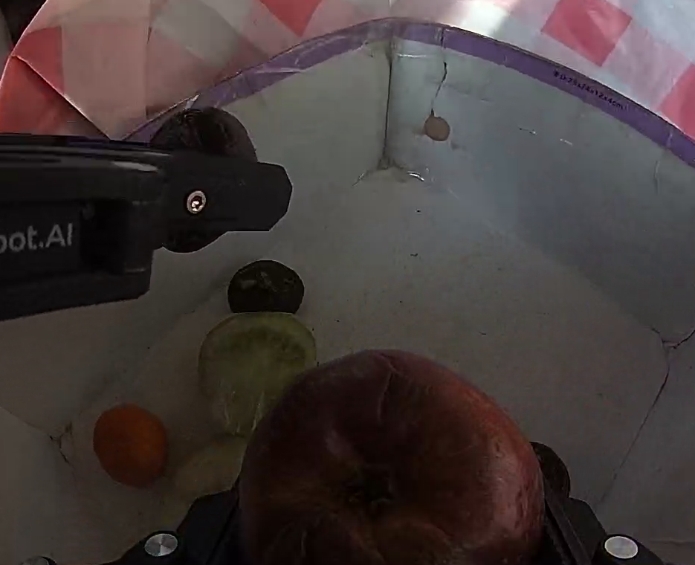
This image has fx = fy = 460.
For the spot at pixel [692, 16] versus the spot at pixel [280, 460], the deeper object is the spot at pixel [692, 16].
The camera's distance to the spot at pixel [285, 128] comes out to 10 inches.
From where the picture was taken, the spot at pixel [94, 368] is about 9 inches away.
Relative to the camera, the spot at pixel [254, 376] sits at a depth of 8 inches.
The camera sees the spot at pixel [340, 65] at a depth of 9 inches.
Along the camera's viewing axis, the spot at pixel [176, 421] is 9 inches out.
